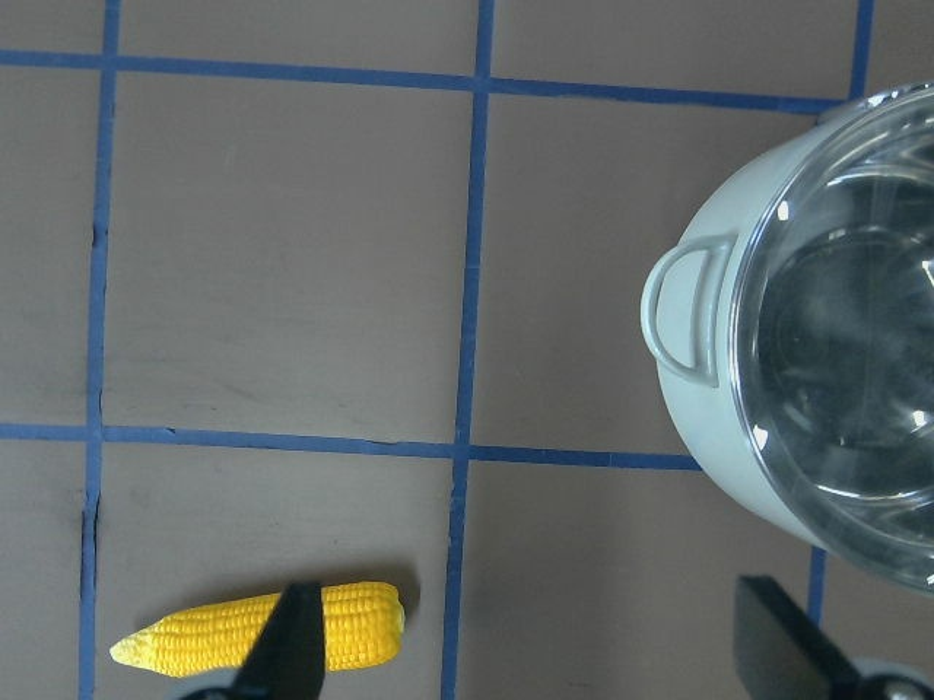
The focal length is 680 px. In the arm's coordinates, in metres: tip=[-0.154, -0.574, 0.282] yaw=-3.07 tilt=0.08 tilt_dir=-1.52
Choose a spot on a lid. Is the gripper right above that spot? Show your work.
Lid: at (832, 312)
Going straight down, the gripper lands at: (490, 428)
Gap right in the picture: about 0.201 m
Gap up in the picture: about 0.073 m
Picture right, in the arm's axes = (cos(yaw), sin(yaw)) = (cos(-3.07), sin(-3.07)) = (-0.997, -0.072)
Picture up, in the arm's axes = (-sin(yaw), cos(yaw)) = (0.072, -0.997)
Move = gap right * picture right + gap up * picture up = 0.201 * (-0.997, -0.072) + 0.073 * (0.072, -0.997) = (-0.195, -0.087) m
Goal = tip + move = (-0.154, -0.574) + (-0.195, -0.087) = (-0.349, -0.661) m
Length of the move = sqrt((-0.195)^2 + (-0.087)^2) = 0.214 m
Lined up (within 0.02 m)? 0.214 >= 0.02, so no
